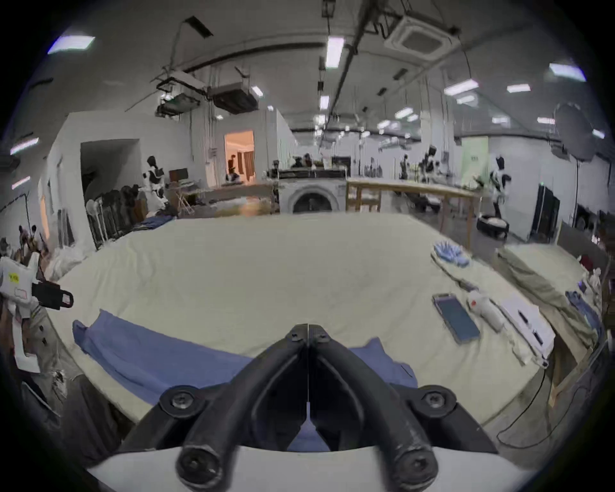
Q1. How far does the camera sit from the point at x=231, y=279? No need to be exact. Spell it out.
A1. forty-six centimetres

Q2. Need depth of the point at x=327, y=142 from the camera. No need to be exact. Spell it out.
A2. six hundred sixty-six centimetres

Q3. Please tell me the depth of the point at x=240, y=160 as seen from the camera. No need to be exact. Spell it out.
A3. five hundred eighty-nine centimetres

Q4. Between the point at x=224, y=119 and the point at x=151, y=280, how far is it? No need to be exact. Spell it out.
A4. six hundred ninety-four centimetres

